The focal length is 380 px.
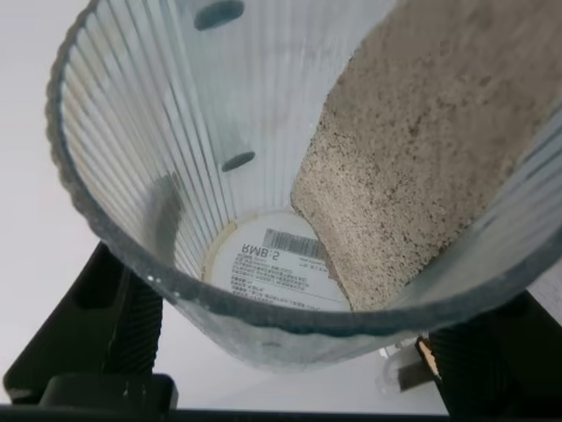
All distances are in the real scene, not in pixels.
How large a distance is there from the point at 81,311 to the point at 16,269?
0.503 meters

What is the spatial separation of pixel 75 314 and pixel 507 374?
83mm

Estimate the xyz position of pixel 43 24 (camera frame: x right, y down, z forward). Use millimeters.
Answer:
(-219, -173, 331)

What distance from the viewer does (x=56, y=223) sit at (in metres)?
0.443

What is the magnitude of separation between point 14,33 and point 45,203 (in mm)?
187

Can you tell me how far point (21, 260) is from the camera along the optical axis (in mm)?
464

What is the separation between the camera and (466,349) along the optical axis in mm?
84

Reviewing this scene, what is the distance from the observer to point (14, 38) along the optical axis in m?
0.337

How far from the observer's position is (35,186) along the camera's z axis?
1.372ft

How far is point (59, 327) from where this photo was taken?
7.0cm

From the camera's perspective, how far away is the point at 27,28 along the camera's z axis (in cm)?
33.3

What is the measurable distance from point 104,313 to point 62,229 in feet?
1.446

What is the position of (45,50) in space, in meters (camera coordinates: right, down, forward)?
(-0.226, -0.153, 0.344)

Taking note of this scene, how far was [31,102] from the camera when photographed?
1.210ft

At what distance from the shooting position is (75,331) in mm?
70

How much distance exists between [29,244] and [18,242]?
0.014 m

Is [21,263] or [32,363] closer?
[32,363]

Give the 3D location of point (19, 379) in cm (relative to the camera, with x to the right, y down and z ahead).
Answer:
(-4.5, 2.9, 6.2)

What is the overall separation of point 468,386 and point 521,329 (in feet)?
0.055

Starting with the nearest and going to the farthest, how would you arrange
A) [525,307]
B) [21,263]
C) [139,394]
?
[139,394], [525,307], [21,263]

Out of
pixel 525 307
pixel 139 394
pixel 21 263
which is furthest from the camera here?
pixel 21 263
